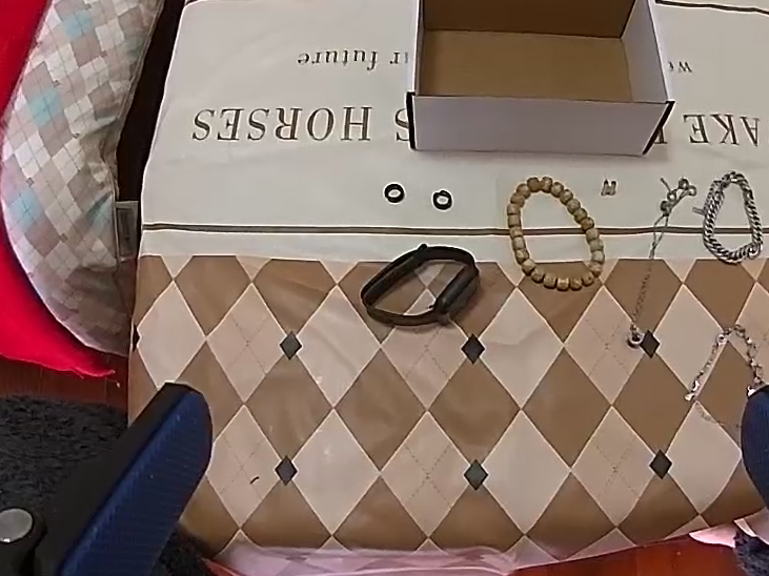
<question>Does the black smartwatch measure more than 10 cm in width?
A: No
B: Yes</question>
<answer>A: No</answer>
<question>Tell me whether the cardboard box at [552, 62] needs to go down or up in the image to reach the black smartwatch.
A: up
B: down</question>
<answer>B: down</answer>
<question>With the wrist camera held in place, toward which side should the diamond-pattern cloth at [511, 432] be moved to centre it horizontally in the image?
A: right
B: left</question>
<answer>B: left</answer>
